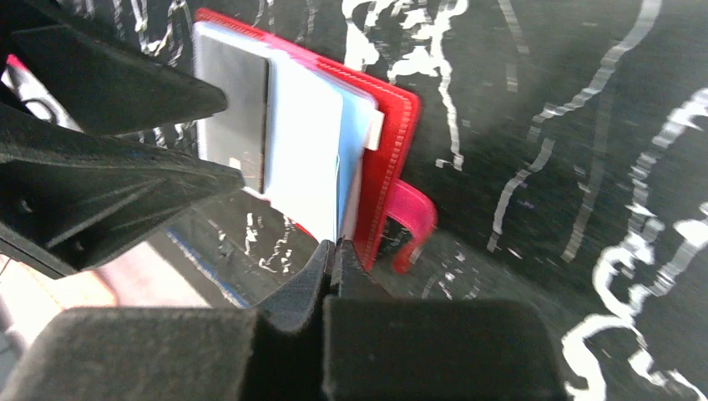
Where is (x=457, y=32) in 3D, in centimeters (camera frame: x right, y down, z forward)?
(3.9, -6.5, 13.6)

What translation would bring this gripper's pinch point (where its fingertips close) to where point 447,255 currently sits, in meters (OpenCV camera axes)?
(0.053, 0.007, 0.027)

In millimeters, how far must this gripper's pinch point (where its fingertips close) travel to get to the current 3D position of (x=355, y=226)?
51

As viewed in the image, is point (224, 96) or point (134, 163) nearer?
point (134, 163)

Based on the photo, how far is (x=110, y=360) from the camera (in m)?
0.030

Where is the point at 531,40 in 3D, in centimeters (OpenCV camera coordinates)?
(6.0, -5.6, 12.2)

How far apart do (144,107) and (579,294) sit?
22.3cm

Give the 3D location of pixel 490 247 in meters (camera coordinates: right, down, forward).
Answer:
(0.060, 0.019, 0.160)

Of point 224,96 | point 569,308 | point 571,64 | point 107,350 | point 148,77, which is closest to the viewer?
point 107,350

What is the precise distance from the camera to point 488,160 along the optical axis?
147 mm

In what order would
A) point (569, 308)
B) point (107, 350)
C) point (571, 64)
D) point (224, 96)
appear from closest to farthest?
point (107, 350)
point (571, 64)
point (569, 308)
point (224, 96)

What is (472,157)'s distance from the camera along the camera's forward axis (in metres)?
0.150

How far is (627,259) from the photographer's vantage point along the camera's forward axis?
128mm

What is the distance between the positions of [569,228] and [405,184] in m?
0.072

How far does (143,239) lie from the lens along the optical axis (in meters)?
0.163

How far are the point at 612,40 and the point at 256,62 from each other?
0.156 m

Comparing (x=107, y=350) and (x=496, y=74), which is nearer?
(x=107, y=350)

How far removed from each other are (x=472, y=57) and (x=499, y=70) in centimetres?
1.1

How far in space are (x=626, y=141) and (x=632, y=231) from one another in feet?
0.105

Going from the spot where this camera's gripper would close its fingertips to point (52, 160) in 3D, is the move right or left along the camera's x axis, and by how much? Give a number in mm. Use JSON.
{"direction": "left", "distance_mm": 90}

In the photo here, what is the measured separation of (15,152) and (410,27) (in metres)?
0.142

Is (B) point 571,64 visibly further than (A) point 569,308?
No

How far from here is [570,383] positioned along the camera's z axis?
6.28 inches

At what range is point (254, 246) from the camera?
288mm

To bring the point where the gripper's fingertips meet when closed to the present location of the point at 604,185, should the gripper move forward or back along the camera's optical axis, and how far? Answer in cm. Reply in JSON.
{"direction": "back", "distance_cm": 2.5}

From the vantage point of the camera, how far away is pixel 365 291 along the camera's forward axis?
8.7 centimetres

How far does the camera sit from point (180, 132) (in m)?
0.294
